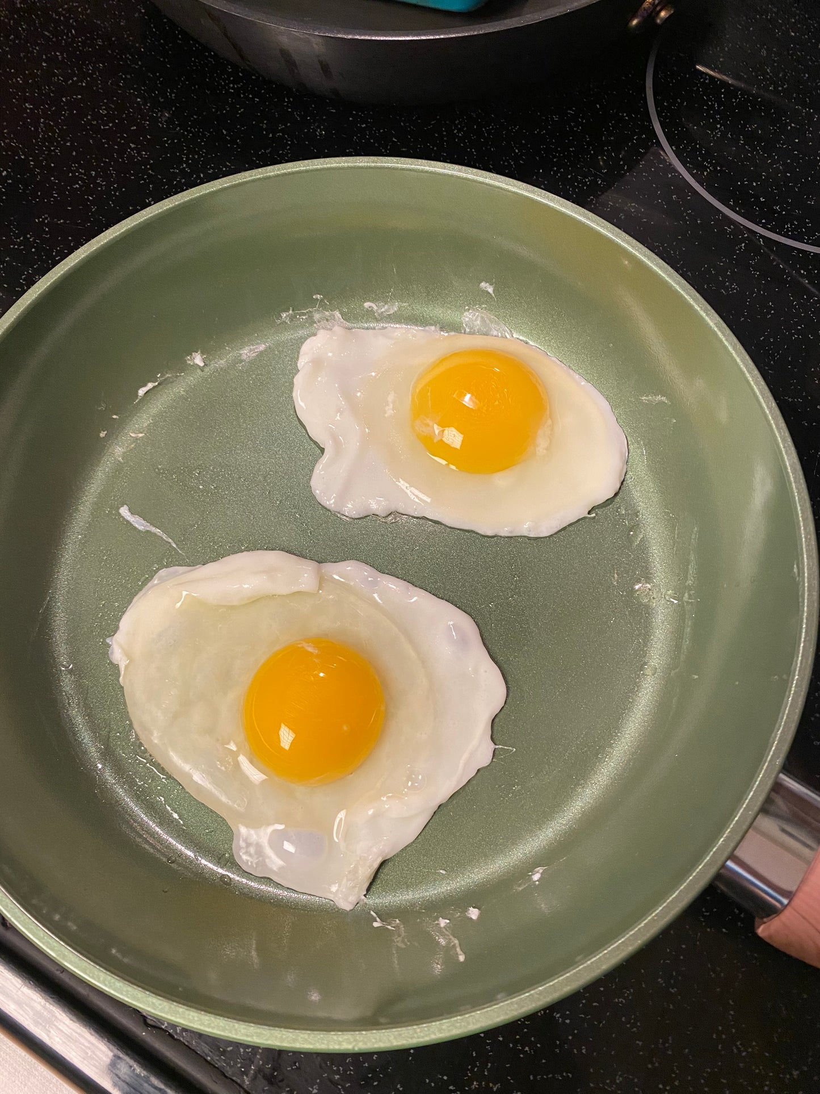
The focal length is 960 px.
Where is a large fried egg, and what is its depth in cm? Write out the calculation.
Location: (307, 709)
Endpoints: (123, 620), (465, 781)
Size in the image = √((465 − 123)² + (781 − 620)²) = 378 px
Real size ≈ 11.2 cm
Distance = focal length × real size / size in the image = 960 × 11.2 / 378 = 28.4 cm
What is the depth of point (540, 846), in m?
0.279
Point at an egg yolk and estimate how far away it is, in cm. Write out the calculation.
Location: (314, 711)
Endpoints: (282, 778), (343, 645)
Size in the image = √((343 − 282)² + (778 − 645)²) = 146 px
Real size ≈ 4.2 cm
Distance = focal length × real size / size in the image = 960 × 4.2 / 146 = 27.6 cm
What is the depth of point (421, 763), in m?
0.282
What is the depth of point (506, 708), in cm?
29.0
